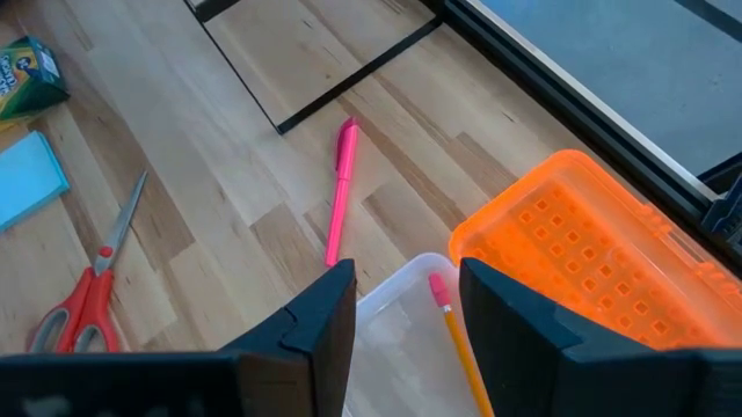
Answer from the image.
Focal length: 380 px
Does the orange lid at column 580, row 242 sit right of your fingertips?

Yes.

Image-frame direction for moving the pink-red marker at column 340, row 190 into line with the gripper: left or right?

Right.

With fingertips that can travel 0.8 m in a straight line, would the gripper fail to reach the red-handled scissors at column 86, row 289?

No.

Quick one: in the image, is the red-handled scissors at column 86, row 289 down or up from the pink-red marker at column 340, row 190?

Down.

